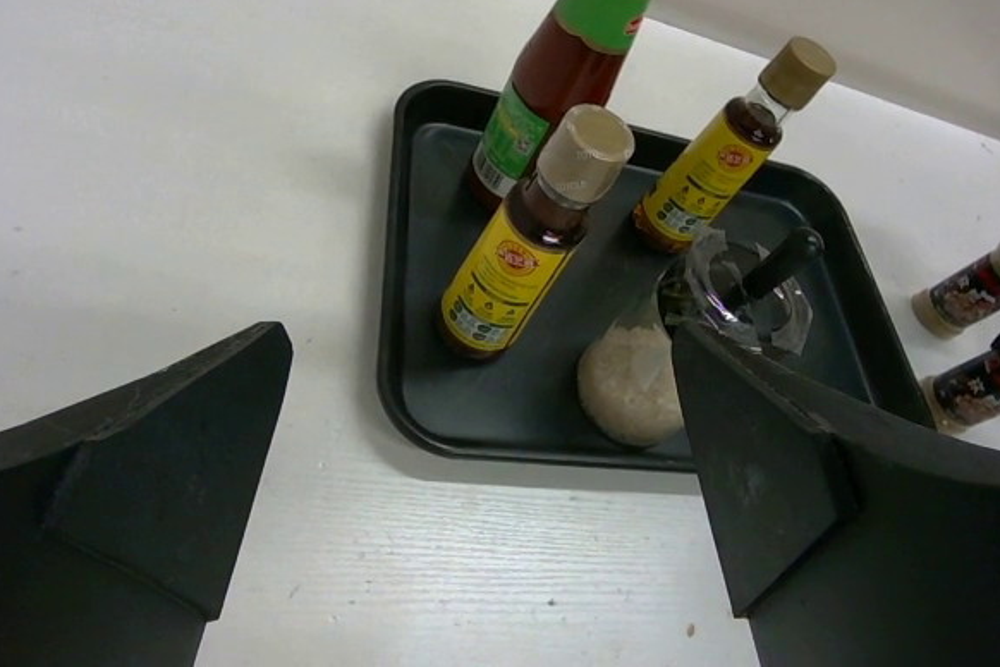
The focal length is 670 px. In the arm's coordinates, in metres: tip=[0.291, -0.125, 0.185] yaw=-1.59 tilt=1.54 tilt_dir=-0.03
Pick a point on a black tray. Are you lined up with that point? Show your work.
Black tray: pixel (509, 408)
Going straight down, the gripper lands at: (336, 541)
Gap right in the picture ≈ 0.077 m
Gap up in the picture ≈ 0.071 m
Picture right, in the arm's axes = (cos(yaw), sin(yaw)) = (cos(-1.59), sin(-1.59)) = (-0.019, -1.000)
Picture up, in the arm's axes = (-sin(yaw), cos(yaw)) = (1.000, -0.019)
Move = gap right * picture right + gap up * picture up = 0.077 * (-0.019, -1.000) + 0.071 * (1.000, -0.019) = (0.070, -0.078) m
New position = tip + move = (0.291, -0.125) + (0.070, -0.078) = (0.361, -0.203) m
Distance to move = sqrt(0.070^2 + (-0.078)^2) = 0.105 m
Lined up (within 0.02 m)? 0.105 >= 0.02, so no
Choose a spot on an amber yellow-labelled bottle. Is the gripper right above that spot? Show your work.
Amber yellow-labelled bottle: pixel (736, 143)
Going straight down, the gripper lands at: (336, 541)
Gap right in the picture ≈ 0.169 m
Gap up in the picture ≈ 0.197 m
Picture right, in the arm's axes = (cos(yaw), sin(yaw)) = (cos(-1.59), sin(-1.59)) = (-0.019, -1.000)
Picture up, in the arm's axes = (-sin(yaw), cos(yaw)) = (1.000, -0.019)
Move = gap right * picture right + gap up * picture up = 0.169 * (-0.019, -1.000) + 0.197 * (1.000, -0.019) = (0.194, -0.173) m
New position = tip + move = (0.291, -0.125) + (0.194, -0.173) = (0.485, -0.298) m
Distance to move = sqrt(0.194^2 + (-0.173)^2) = 0.260 m
Lined up (within 0.02 m)? 0.260 >= 0.02, so no
